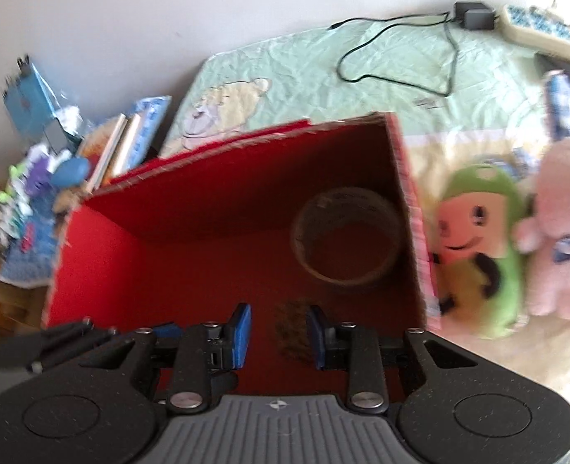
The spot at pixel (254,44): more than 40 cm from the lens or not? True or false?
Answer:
True
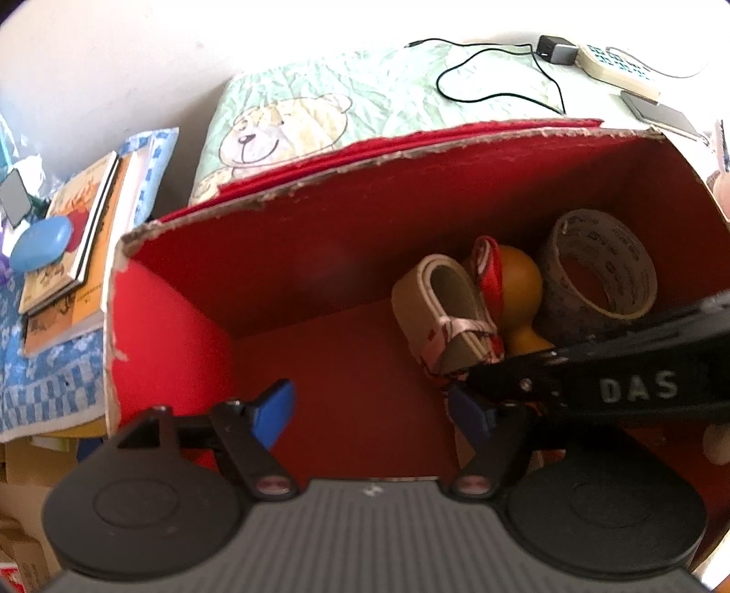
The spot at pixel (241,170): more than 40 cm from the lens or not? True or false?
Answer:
False
